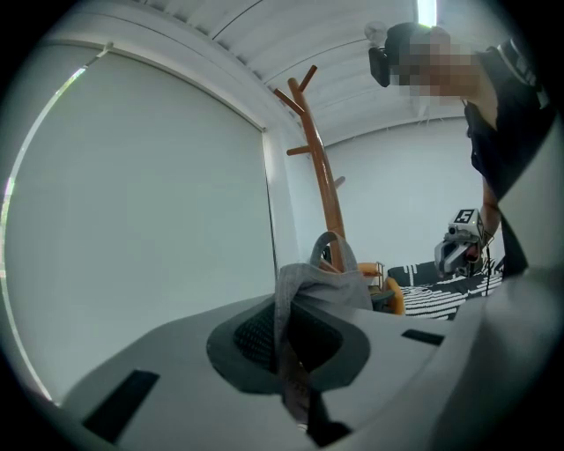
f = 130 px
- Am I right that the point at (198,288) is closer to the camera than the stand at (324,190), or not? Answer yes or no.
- No.
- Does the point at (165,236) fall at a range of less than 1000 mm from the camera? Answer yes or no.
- Yes.
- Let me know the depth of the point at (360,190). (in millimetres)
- 1830 mm.
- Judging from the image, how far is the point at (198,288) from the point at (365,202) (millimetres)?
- 2201 mm.
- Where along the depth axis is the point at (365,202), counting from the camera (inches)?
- 70.8 in.
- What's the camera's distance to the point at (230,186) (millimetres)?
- 970 mm.
